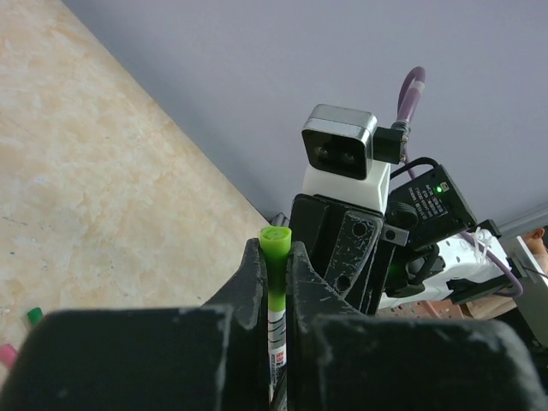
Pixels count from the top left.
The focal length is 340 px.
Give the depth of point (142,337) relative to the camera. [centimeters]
3.3

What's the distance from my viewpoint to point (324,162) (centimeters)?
21.3

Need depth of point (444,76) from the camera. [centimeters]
59.7

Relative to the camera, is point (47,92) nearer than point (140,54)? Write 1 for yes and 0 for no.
1

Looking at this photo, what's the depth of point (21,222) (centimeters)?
37.9

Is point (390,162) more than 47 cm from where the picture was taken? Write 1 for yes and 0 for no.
0

